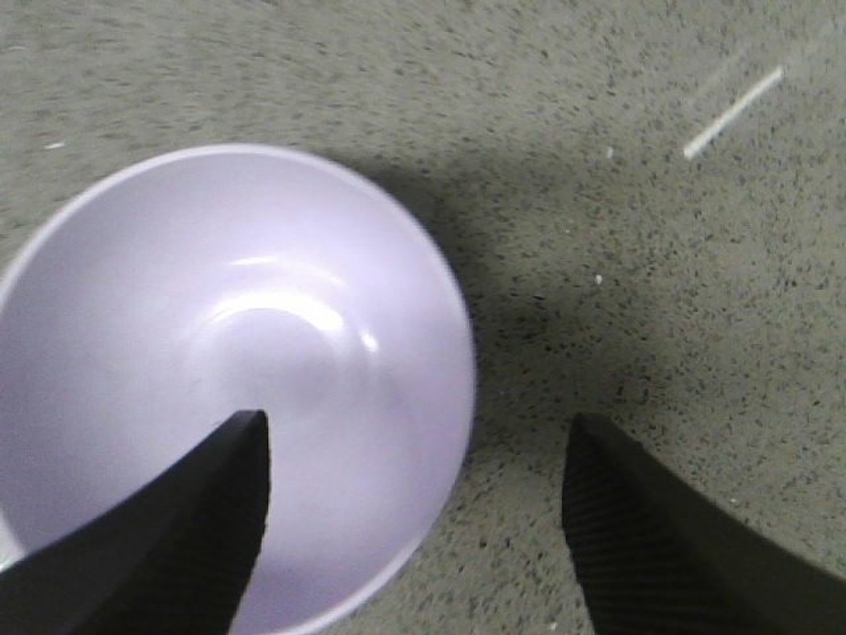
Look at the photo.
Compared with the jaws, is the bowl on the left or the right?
Left
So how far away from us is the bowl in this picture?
225 mm
